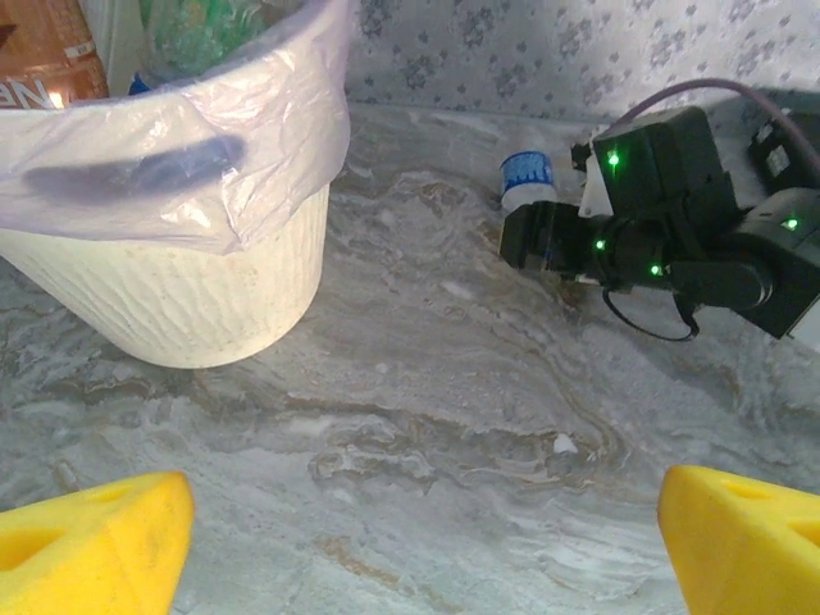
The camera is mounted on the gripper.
To face the brownish-orange bottle head-on, the hand should translate 15.8 centimeters left and 7.2 centimeters up.
The distance between the lens and the brownish-orange bottle is 21.2 centimeters.
